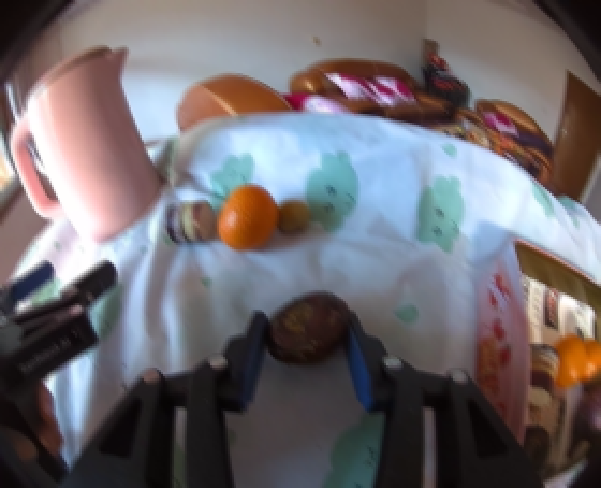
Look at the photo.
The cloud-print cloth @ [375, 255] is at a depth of 15 cm.
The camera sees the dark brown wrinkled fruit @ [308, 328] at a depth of 10 cm.
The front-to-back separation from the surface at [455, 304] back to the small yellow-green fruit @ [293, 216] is 4 cm.
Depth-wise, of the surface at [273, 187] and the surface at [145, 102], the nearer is the surface at [273, 187].
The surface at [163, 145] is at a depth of 25 cm.
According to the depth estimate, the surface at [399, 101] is 191 cm from the camera.
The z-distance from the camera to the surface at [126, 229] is 20 cm.
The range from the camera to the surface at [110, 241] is 19 cm.
